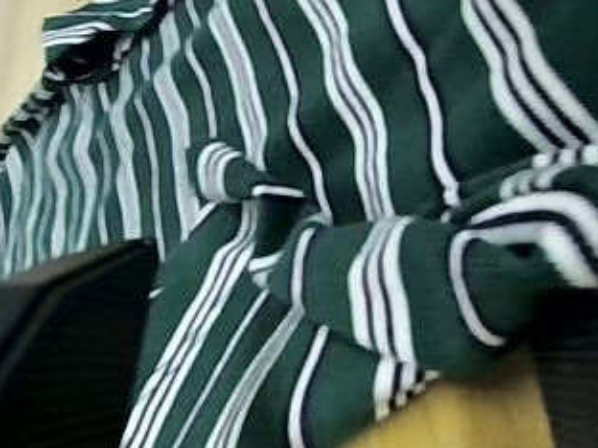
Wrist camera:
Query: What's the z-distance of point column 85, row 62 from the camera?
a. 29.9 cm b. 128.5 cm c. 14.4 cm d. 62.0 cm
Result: a
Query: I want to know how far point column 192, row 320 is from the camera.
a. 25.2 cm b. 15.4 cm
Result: b
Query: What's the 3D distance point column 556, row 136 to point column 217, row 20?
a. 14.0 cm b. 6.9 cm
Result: a
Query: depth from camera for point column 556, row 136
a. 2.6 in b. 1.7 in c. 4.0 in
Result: c
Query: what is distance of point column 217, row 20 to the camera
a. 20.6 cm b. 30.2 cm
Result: a
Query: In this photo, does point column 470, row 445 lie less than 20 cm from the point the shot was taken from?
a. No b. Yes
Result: b
